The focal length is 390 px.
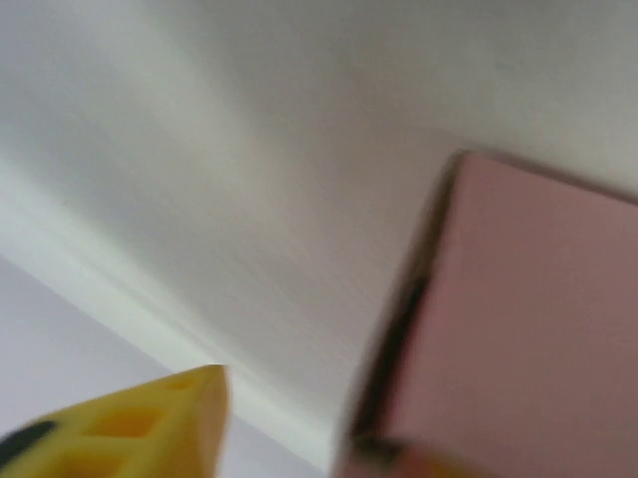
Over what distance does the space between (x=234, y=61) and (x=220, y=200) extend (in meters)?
0.043

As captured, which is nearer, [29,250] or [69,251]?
[69,251]

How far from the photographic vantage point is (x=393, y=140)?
6.1cm

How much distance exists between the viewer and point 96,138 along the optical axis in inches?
4.21

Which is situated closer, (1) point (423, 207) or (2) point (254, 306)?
(1) point (423, 207)

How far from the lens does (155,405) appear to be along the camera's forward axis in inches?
2.75

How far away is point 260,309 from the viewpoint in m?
0.153

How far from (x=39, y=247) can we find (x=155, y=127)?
0.249 metres

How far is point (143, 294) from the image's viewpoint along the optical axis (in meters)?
0.232

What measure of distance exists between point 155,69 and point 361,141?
42mm

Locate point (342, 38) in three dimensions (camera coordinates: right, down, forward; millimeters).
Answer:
(4, -27, 52)

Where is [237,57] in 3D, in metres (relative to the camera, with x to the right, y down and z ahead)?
(-0.013, -0.029, 0.062)

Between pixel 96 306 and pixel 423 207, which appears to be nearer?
pixel 423 207

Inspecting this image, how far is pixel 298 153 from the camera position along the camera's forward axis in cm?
7.3

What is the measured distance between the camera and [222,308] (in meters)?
0.176

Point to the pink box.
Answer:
(528,329)

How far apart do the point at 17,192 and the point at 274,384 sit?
0.181m

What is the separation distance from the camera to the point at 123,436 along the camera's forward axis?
0.067 meters
